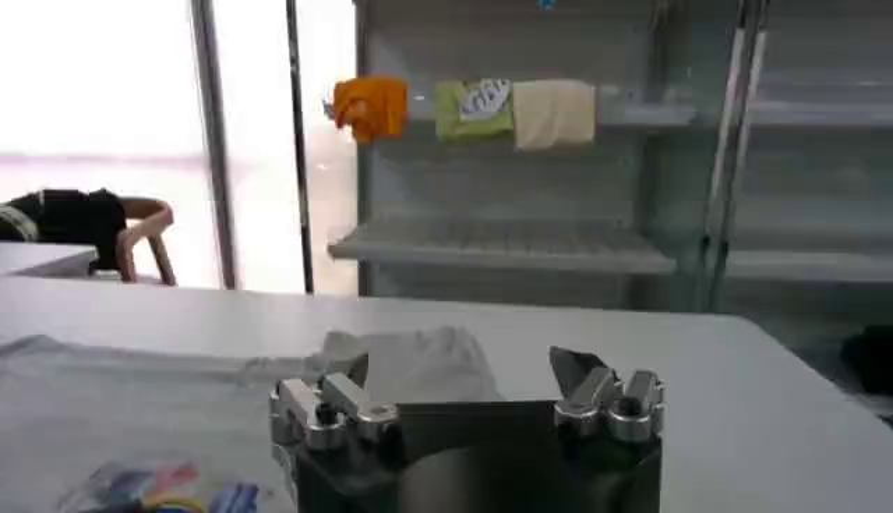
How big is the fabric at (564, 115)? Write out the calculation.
Physical size ≈ 19.0 cm
Endpoints: (514, 115), (595, 115)
Apparent size = 595 - 514 = 81 px
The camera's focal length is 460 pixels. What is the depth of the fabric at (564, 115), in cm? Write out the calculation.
Depth = focal length * physical size / apparent size = 460 * 19.0 / 81 = 107.9 cm
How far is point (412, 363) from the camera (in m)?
0.48
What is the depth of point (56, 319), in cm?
60.0
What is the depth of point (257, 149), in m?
1.84
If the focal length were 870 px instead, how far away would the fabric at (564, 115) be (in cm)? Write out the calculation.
Depth = focal length * physical size / apparent size = 870 * 19.0 / 81 = 204.1 cm
